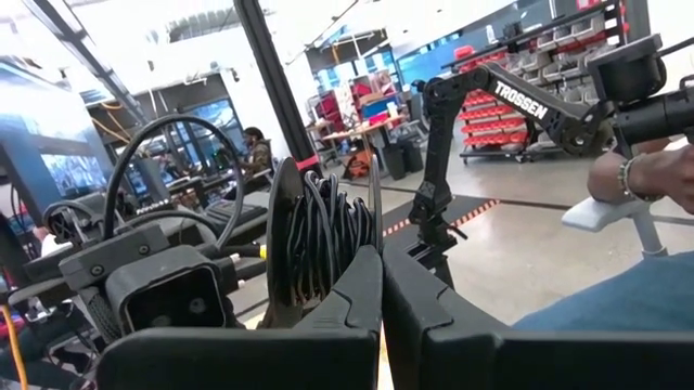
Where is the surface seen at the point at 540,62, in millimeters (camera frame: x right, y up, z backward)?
(1759, 1260, -3215)

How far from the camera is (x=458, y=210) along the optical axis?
124.50 inches

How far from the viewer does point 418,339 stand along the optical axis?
0.216 feet

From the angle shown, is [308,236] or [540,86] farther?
[540,86]

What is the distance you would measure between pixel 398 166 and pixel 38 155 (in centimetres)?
431.0

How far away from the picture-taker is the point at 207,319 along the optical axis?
204mm

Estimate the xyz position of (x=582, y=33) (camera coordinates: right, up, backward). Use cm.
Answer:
(191.3, 136.2, -285.4)

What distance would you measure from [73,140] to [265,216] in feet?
2.215

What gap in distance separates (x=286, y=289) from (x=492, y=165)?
4299mm

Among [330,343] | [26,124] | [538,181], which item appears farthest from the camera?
[538,181]

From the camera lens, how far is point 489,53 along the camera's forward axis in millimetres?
3614

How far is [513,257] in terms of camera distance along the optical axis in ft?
7.131

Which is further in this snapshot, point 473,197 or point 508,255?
point 473,197

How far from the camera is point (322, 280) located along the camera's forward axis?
13.1cm

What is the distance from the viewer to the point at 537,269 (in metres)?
1.972

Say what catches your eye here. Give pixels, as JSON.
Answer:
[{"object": "thin strand", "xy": [334, 233]}]

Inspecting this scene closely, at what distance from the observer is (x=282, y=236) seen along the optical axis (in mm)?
131

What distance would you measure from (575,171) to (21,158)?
3539mm
